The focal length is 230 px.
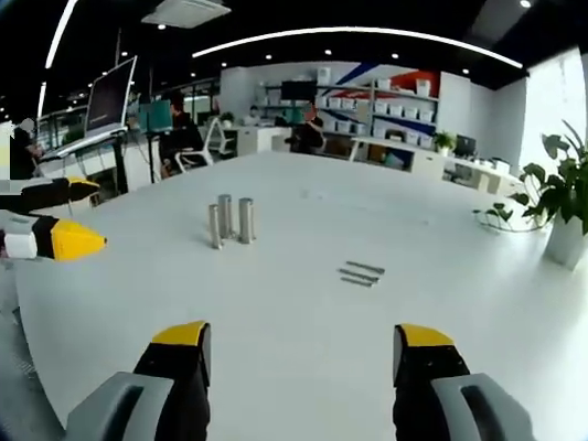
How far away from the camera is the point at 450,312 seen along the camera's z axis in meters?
0.213

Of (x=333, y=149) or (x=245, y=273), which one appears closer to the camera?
(x=245, y=273)

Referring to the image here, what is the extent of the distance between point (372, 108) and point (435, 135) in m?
2.315

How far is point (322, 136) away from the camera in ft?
15.715

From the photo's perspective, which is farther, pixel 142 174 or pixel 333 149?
pixel 333 149

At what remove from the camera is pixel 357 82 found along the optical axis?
485.0 centimetres

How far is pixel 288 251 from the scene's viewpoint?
1.060 feet

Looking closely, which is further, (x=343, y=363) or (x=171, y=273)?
(x=171, y=273)

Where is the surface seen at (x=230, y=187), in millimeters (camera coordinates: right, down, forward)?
(-161, -82, 572)

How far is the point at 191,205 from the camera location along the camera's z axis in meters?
0.458

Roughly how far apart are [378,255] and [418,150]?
276.7 cm

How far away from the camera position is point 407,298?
24.0 centimetres

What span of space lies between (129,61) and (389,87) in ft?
17.910

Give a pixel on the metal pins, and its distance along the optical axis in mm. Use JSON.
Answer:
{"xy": [228, 222], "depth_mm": 341}

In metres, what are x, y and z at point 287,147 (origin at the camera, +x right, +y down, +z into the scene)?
(-0.116, -1.339, 4.124)

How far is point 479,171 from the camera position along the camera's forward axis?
2.719m

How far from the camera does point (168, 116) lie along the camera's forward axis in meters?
1.541

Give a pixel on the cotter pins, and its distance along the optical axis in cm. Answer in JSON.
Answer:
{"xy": [361, 273], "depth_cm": 28.3}

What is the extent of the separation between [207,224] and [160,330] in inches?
9.09
